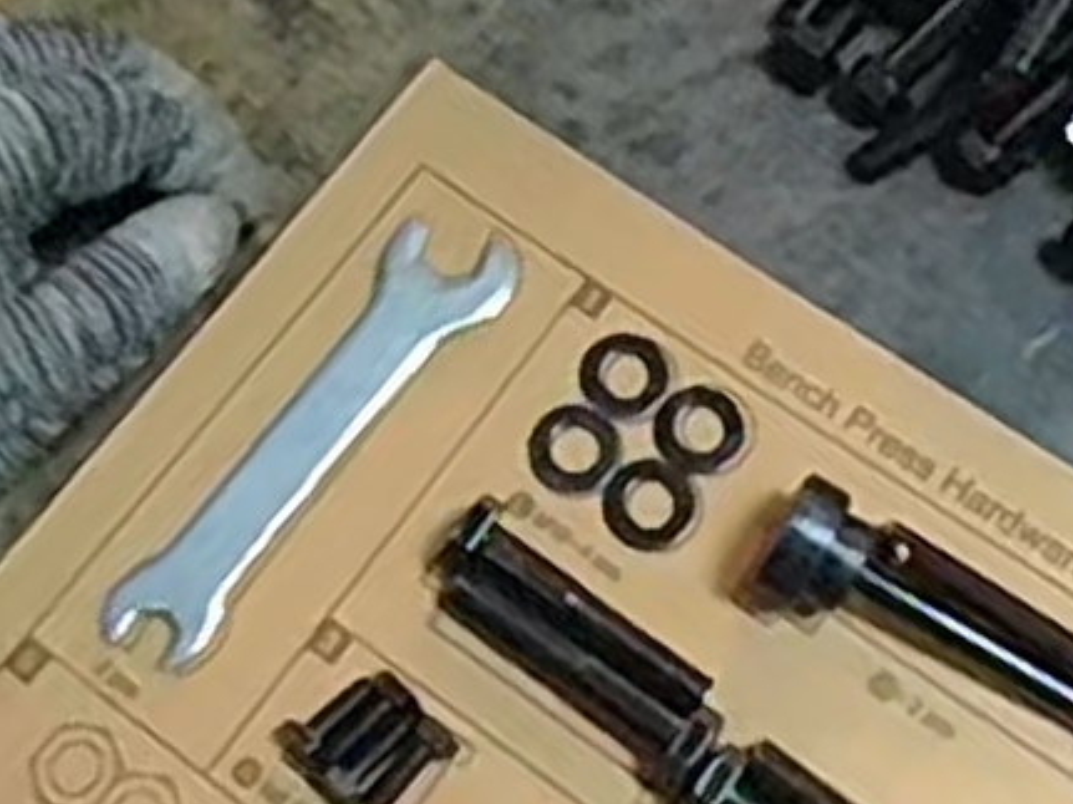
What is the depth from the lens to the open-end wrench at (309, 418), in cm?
38.9
